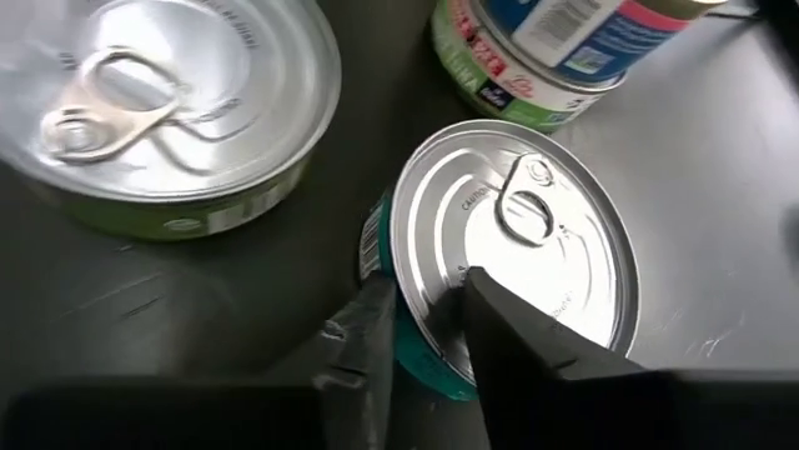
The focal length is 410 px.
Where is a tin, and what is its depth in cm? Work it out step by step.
Pixel: (514, 89)
Opposite edges: (433, 34), (584, 110)
Size in pixels = sqrt((584 - 433)**2 + (110 - 34)**2) = 169 px
True size ~ 7.0 cm
Distance from the camera = focal length * true size / size in pixels = 410 * 7.0 / 169 = 17.0 cm
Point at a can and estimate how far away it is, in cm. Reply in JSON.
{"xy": [495, 205], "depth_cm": 11.5}
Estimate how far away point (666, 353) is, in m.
0.156
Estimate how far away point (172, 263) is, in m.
0.107
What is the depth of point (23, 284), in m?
0.094
